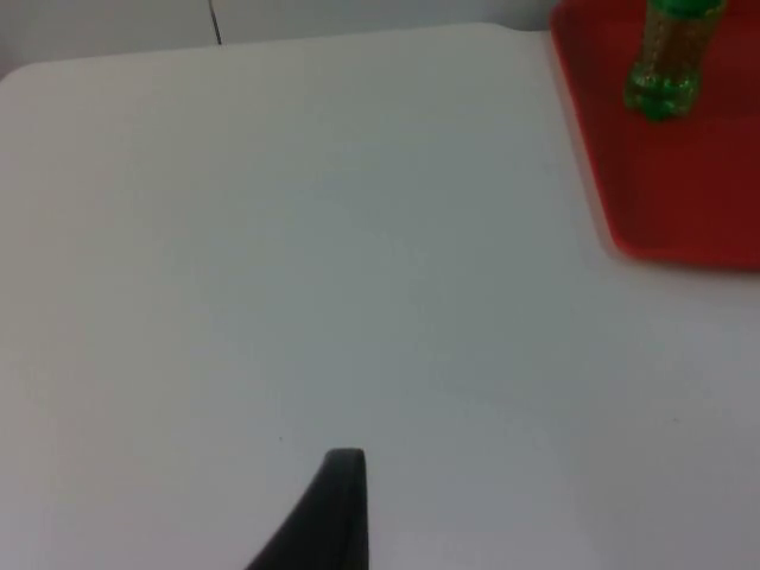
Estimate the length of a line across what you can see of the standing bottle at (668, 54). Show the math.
Physical size ≈ 5.1 cm
Edge pixels: (641, 47), (702, 64)
Apparent size = √((702 − 641)² + (64 − 47)²) = 63 px
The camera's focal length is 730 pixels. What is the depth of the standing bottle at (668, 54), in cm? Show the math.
Depth = focal length × physical size ÷ apparent size = 730 × 5.1 ÷ 63 = 59.1 cm
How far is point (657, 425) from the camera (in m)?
0.439
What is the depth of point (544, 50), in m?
0.705
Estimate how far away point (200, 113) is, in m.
0.659
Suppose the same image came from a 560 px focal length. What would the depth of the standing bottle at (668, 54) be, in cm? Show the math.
Depth = focal length × physical size ÷ apparent size = 560 × 5.1 ÷ 63 = 45.3 cm
